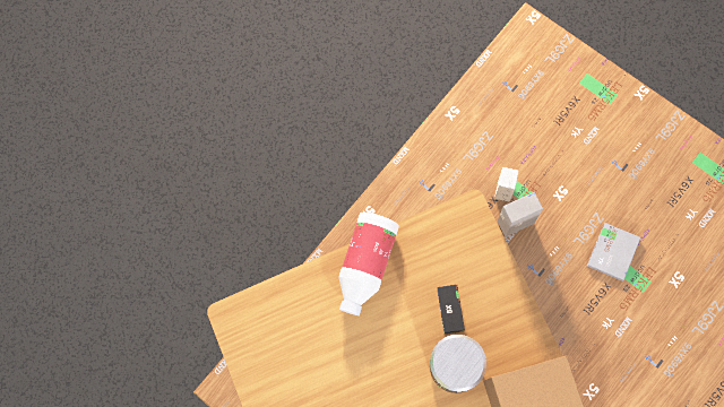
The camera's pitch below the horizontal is 75 degrees.
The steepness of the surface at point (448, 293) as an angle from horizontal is 0 degrees.
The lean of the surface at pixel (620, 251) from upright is 90 degrees.
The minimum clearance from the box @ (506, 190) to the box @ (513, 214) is 0.019 m.
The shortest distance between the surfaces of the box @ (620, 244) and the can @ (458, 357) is 0.207 m.
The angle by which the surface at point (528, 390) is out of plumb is 90 degrees.
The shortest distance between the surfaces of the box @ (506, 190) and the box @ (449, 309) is 0.146 m.
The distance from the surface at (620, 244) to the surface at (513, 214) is 0.186 m.
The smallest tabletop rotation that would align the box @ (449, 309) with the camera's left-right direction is 82 degrees.
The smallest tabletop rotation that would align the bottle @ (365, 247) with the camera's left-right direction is 72 degrees.
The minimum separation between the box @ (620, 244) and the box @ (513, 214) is 0.093 m.
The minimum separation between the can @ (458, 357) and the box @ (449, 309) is 0.011 m.
